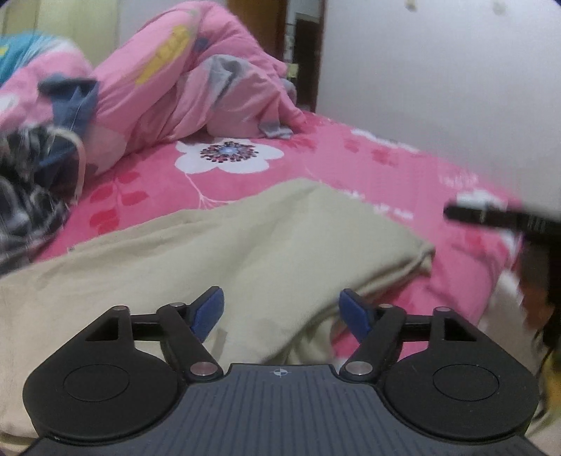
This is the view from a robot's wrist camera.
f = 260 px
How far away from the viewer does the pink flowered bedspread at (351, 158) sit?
0.606 meters
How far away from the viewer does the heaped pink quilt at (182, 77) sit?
0.586 meters
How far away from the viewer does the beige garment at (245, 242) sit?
0.245 meters
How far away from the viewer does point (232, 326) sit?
0.169 meters
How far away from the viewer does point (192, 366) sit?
0.061 meters
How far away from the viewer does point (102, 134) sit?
0.368 meters
